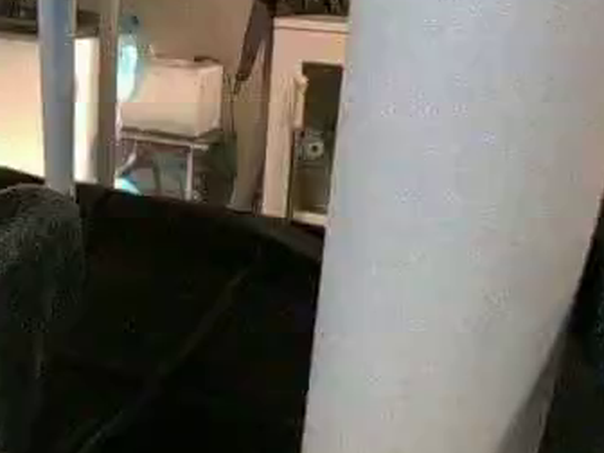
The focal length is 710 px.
Depth reading at the leg at (484, 142)? Round it. Don't use digits.
Answer:
Nine centimetres.
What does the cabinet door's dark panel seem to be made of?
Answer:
Probably glass
Which is closest to the camera between pixel (301, 346) and pixel (288, 430)?
Answer:
Pixel (288, 430).
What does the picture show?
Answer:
A thick pale column-like object fills much of the right side, in front of a dark surface, with a white box on a small stand and a white cabinet in the background.
Report the depth value at pixel (486, 97). Round it. Don't use digits.
Answer:
Nine centimetres.
Does pixel (71, 349) or pixel (448, 114) sit farther from the camera?
Answer:
Pixel (71, 349).
